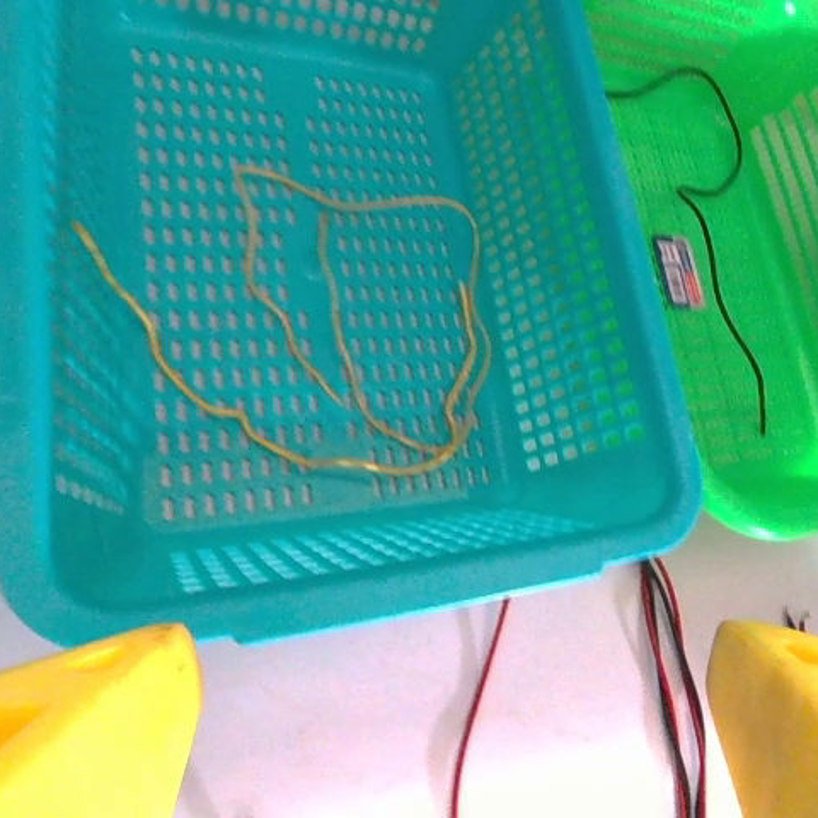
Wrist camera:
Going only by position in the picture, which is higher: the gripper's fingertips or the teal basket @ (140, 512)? In the picture, the teal basket @ (140, 512) appears higher than the gripper's fingertips.
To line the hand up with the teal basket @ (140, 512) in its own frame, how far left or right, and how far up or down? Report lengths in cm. Move the gripper 13.4 centimeters left and 9.5 centimeters down.
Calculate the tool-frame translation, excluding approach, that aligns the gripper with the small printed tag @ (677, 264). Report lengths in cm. Go 16.0 centimeters right and 4.1 centimeters down.
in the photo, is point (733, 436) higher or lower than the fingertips Point (733, 436) is higher in the photo.
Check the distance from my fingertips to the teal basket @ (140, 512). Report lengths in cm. Approximately 23.8 centimeters.
